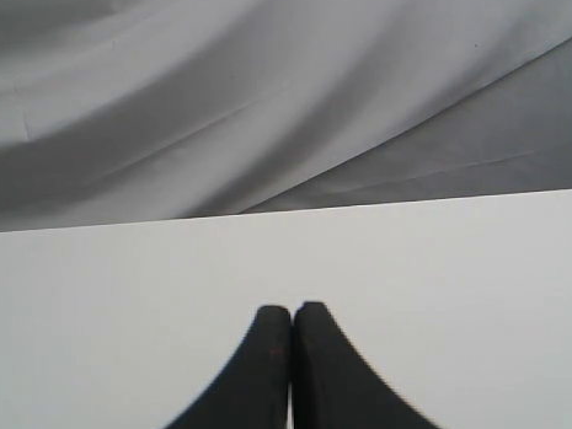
Depth to the spot at pixel 326,161, please.
A: 72.4 centimetres B: 118.8 centimetres
B
How much further from the camera does the spot at pixel 406,310 appear to be than the spot at pixel 496,381?
A: 8.5 centimetres B: 36.1 centimetres C: 17.6 centimetres
A
Give an estimate of the distance between the spot at pixel 192,105 and the spot at pixel 0,121.
A: 35.2 centimetres B: 70.2 centimetres
A
Using depth, how far is the spot at pixel 149,11 from the spot at pixel 496,381?
A: 89.7 centimetres B: 44.5 centimetres C: 11.0 centimetres D: 22.1 centimetres
A
camera to the spot at pixel 0,121 distance pls
A: 112.3 centimetres B: 757.4 centimetres C: 212.2 centimetres D: 400.8 centimetres
A
Is distance camera to the spot at pixel 140,127 smaller than 60 centimetres?
A: No B: Yes
A
depth from camera for the spot at pixel 192,105
A: 195.4 centimetres B: 113.3 centimetres C: 38.1 centimetres D: 65.7 centimetres
B
What distance is the spot at pixel 149,11 from the camera at?
A: 106.4 centimetres B: 164.6 centimetres
A
